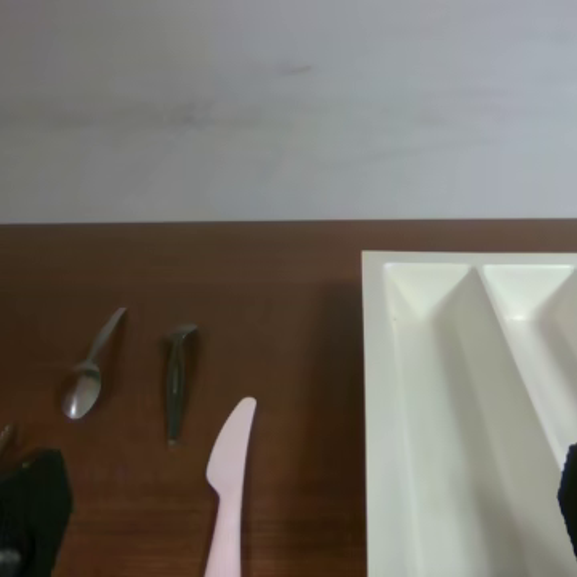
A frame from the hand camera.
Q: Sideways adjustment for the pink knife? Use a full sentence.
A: Relative to the jaws, the side-to-side position of the pink knife is 5.4 centimetres left.
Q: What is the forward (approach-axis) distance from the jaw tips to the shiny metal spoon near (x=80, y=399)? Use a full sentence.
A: The shiny metal spoon near (x=80, y=399) lies ahead of the gripper tips, along the gripper axis, by 21.2 centimetres.
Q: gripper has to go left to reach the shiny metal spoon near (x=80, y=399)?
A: yes
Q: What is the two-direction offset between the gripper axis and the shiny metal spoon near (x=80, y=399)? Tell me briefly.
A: Move 16.1 centimetres left and 15.0 centimetres down.
